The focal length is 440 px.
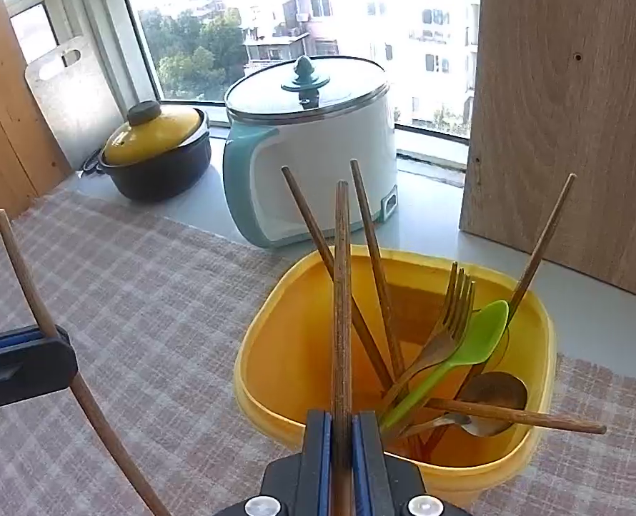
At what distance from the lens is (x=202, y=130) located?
1.825ft

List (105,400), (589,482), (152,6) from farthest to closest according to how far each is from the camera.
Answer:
(152,6)
(105,400)
(589,482)

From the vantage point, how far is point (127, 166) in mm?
527

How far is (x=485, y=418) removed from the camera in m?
0.19

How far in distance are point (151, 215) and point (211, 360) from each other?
268mm

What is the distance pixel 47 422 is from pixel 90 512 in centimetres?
11.3

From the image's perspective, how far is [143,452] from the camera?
12.44 inches

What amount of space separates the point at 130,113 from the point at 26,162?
278 mm

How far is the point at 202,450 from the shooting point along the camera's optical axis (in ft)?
1.02

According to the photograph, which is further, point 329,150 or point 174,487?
point 329,150

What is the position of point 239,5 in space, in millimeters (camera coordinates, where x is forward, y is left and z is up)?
(586, 122, 389)

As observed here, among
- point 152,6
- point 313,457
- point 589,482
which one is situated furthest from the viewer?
point 152,6

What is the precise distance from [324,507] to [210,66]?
2.496 feet

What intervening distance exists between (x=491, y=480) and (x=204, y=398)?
263mm

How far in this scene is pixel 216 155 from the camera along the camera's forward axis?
0.66 m

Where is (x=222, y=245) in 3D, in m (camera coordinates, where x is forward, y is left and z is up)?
(0.489, 0.107, 0.015)

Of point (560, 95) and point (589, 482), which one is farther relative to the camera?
point (560, 95)

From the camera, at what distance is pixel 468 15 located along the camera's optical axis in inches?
16.93

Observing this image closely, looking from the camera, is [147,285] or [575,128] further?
[147,285]

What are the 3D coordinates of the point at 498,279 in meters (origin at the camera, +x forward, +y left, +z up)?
(0.214, -0.093, -0.010)

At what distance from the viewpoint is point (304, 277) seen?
0.24 m

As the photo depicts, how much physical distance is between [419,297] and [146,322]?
29.4 centimetres

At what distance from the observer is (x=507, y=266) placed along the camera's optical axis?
0.41m
